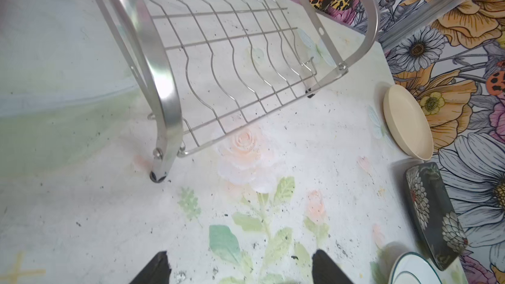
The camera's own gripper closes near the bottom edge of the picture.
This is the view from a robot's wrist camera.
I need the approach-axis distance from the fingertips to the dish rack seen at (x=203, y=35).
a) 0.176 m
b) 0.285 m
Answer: b
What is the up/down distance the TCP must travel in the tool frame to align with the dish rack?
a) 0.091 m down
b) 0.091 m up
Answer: b
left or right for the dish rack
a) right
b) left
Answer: b
